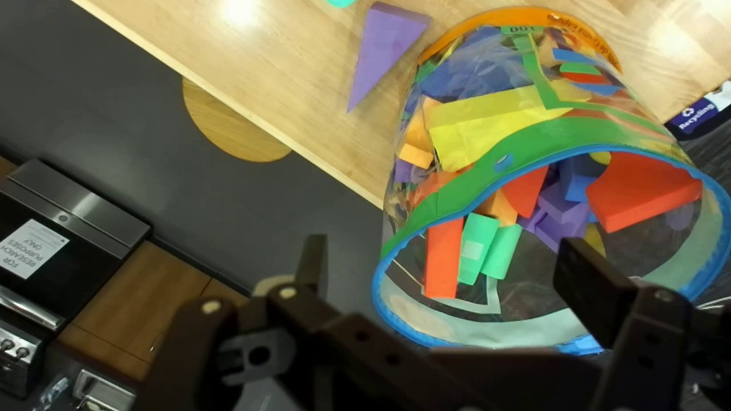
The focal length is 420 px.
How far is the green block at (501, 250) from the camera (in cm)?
53.5
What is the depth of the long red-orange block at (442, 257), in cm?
49.9
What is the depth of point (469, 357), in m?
0.093
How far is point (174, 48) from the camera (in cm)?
64.3
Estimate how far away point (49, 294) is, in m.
2.243
